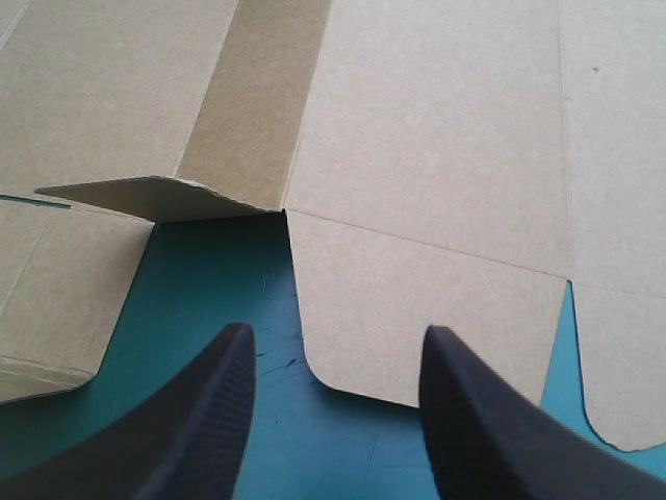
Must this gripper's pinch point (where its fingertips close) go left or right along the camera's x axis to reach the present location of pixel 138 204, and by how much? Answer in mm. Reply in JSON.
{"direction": "left", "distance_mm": 110}

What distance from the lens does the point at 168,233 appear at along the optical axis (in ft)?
1.130

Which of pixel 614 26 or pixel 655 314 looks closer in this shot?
pixel 655 314

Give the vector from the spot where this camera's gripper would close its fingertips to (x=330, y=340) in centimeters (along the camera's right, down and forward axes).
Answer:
(-0.2, 2.8, 14.6)

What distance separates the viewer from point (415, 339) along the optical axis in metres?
0.281

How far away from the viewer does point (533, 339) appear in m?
0.296

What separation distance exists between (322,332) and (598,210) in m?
0.208

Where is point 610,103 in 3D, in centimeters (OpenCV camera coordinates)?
(20.8, -9.1, 38.8)

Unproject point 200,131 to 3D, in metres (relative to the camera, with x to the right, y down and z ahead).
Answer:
(-0.097, -0.069, 0.379)

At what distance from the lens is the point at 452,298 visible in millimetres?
299

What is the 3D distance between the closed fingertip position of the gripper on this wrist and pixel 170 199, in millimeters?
180

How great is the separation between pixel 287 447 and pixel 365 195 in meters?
0.153

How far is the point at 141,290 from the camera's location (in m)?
0.326

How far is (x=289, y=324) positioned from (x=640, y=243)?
23.0 cm

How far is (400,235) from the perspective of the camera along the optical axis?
1.029 feet

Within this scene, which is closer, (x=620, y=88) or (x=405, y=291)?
(x=405, y=291)

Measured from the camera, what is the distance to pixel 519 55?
408 millimetres

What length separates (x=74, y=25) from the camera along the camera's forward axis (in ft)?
1.430

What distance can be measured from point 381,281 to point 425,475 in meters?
0.104

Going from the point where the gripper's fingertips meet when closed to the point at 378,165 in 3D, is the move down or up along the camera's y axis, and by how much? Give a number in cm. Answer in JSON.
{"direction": "up", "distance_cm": 7.2}

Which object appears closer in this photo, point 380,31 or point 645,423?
point 645,423

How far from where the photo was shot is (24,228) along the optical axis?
1.136ft

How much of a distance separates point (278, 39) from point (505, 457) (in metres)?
0.393

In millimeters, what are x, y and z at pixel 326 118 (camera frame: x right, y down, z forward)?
(-4, -74, 354)

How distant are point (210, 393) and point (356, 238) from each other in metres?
0.223
